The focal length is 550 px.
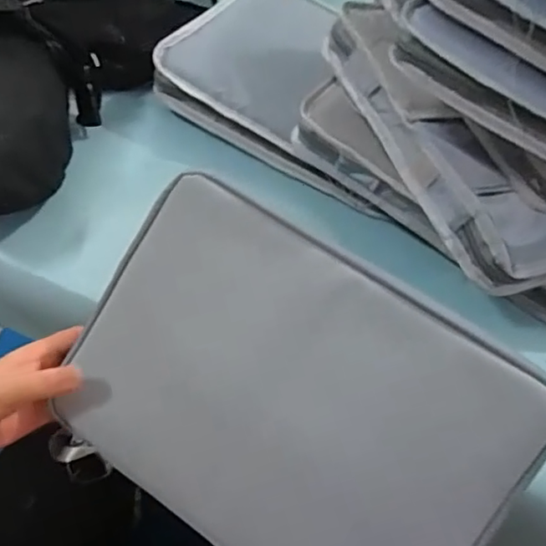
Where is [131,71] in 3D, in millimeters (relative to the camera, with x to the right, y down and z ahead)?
(-161, -228, 635)

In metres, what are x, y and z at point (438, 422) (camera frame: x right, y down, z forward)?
(0.106, 0.097, 0.355)

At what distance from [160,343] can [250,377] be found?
73mm

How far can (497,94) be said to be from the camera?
40.4cm

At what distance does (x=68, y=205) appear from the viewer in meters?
0.532

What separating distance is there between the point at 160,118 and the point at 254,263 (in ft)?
0.922

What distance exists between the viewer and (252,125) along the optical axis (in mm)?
560

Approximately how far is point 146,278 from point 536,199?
1.039 ft

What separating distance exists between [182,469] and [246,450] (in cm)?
5.0

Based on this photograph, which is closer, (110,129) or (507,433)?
(507,433)

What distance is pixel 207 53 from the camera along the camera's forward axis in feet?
1.993

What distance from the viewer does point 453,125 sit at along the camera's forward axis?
0.497m

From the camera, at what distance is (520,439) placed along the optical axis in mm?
337

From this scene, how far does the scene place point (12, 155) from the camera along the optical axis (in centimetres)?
44.9

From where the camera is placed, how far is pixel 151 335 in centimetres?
40.8

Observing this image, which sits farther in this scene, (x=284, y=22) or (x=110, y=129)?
(x=284, y=22)

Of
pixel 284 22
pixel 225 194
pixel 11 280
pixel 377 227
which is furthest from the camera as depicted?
pixel 284 22

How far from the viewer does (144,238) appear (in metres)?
0.408

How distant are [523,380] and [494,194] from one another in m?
0.171

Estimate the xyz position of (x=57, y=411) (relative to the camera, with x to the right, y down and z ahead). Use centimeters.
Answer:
(-16.8, 10.8, 41.4)

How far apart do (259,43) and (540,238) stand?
1.201 feet

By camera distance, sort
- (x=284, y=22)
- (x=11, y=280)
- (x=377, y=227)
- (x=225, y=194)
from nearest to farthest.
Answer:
(x=225, y=194)
(x=11, y=280)
(x=377, y=227)
(x=284, y=22)

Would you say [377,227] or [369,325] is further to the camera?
[377,227]
